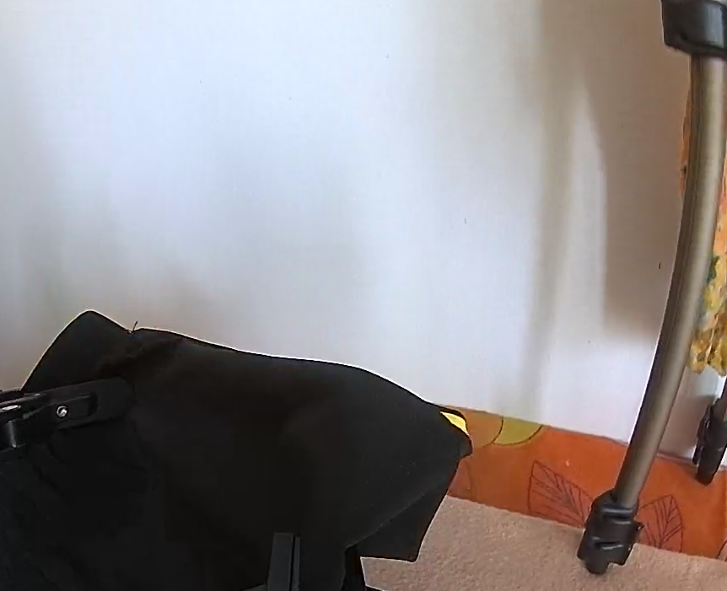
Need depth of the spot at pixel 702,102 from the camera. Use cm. 14.9 cm
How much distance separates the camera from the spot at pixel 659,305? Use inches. 9.2 in
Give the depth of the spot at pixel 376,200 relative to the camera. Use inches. 11.5 in
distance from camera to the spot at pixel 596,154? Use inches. 8.7 in
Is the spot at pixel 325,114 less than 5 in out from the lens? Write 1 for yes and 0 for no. 0
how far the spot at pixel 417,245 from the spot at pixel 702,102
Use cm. 17.6 cm
